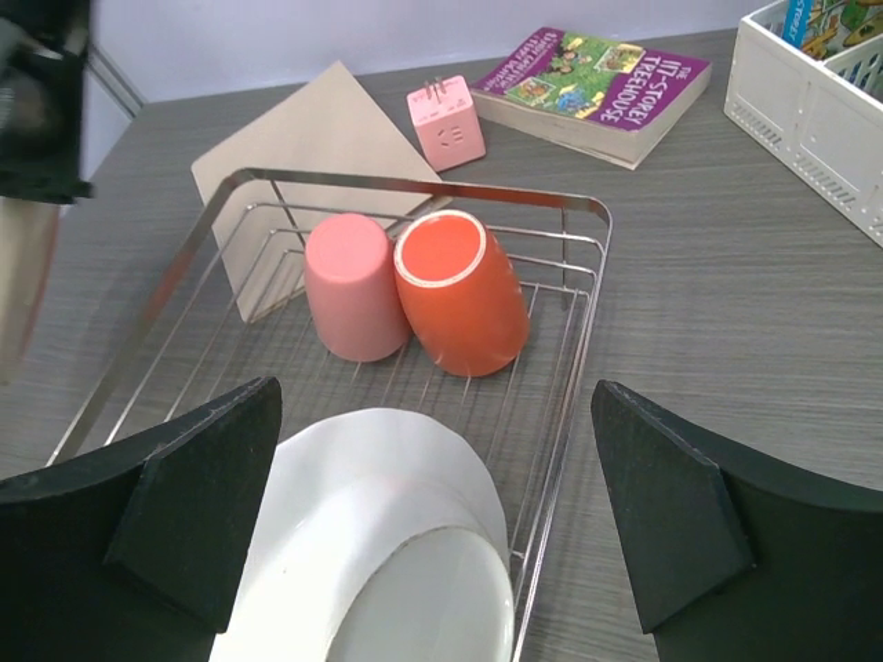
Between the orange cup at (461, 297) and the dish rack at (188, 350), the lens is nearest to the orange cup.
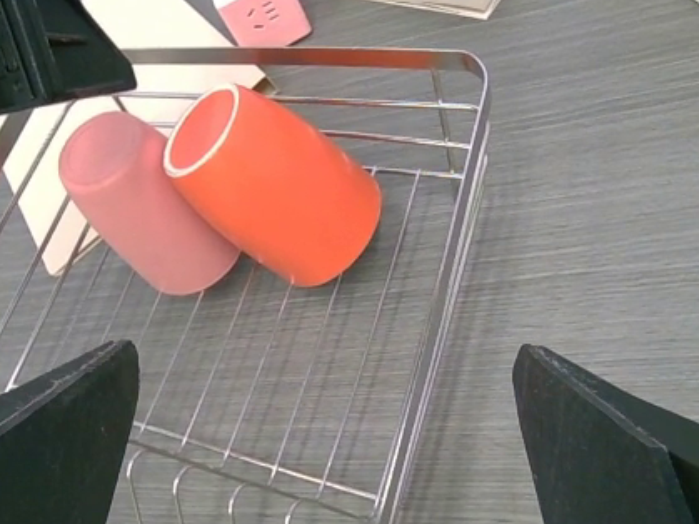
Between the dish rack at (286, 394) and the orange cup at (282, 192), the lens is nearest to the orange cup.
